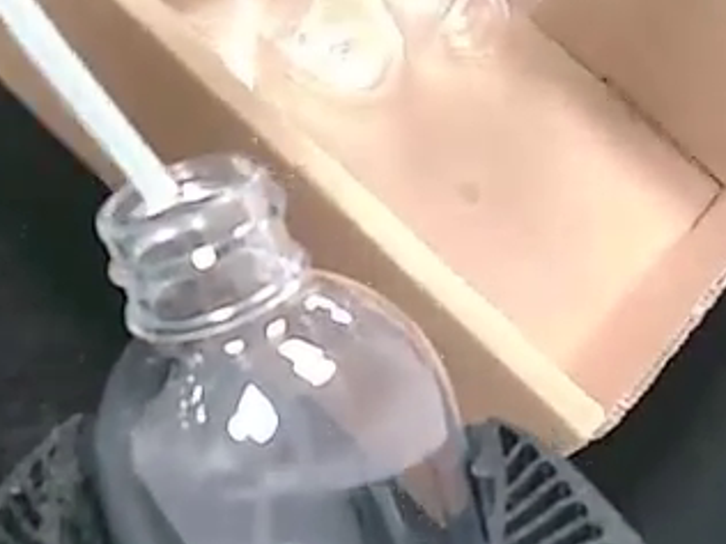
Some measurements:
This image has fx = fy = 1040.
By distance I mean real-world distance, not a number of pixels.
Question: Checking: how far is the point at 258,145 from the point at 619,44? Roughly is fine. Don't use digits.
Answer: one hundred forty-six millimetres

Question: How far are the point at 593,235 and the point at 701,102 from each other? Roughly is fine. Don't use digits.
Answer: fifty-one millimetres

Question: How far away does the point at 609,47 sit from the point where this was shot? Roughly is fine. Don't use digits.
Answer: two hundred ninety-seven millimetres

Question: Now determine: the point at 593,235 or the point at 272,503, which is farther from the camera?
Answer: the point at 593,235

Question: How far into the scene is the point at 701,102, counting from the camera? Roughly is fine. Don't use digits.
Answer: two hundred ninety millimetres

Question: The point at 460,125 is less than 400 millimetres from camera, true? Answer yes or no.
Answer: yes

